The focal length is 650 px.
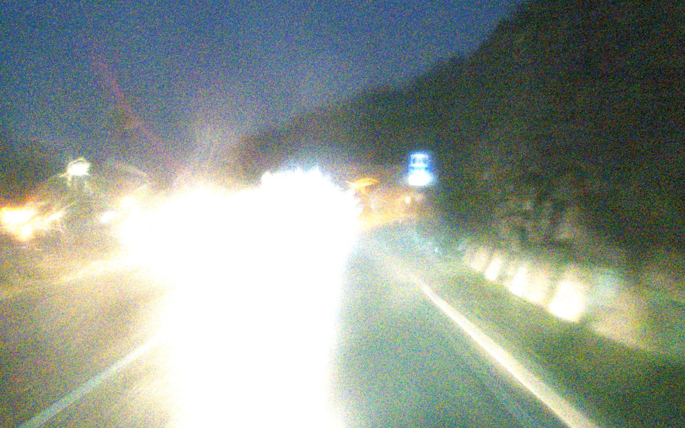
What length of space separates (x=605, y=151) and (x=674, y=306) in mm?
3533

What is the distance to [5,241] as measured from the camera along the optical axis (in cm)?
1596

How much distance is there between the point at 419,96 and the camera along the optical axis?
25439 millimetres

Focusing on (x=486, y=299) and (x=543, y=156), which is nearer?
(x=486, y=299)

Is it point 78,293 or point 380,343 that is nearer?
point 380,343

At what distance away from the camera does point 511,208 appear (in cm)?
1374

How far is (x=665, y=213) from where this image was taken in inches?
279

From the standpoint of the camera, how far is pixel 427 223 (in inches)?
1013

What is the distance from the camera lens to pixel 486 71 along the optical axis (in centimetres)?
2682

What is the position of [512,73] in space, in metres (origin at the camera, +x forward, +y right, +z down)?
(20.49, 5.33, -4.21)

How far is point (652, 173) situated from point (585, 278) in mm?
1603

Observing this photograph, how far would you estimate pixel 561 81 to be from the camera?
46.9ft

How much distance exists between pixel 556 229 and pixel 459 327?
301 centimetres

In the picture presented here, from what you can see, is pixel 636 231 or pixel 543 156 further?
pixel 543 156

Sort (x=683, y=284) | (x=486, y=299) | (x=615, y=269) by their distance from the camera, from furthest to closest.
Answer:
(x=486, y=299), (x=615, y=269), (x=683, y=284)

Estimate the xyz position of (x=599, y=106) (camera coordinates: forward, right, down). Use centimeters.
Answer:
(1005, 395, -158)

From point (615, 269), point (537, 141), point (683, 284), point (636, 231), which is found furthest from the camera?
point (537, 141)

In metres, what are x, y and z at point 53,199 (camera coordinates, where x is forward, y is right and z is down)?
(69.24, -30.96, -1.47)

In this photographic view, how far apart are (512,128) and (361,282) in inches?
216

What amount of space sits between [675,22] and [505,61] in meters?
14.3

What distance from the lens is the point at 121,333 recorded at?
8.01 m

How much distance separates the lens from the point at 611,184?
870 centimetres

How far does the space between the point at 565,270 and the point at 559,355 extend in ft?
10.5
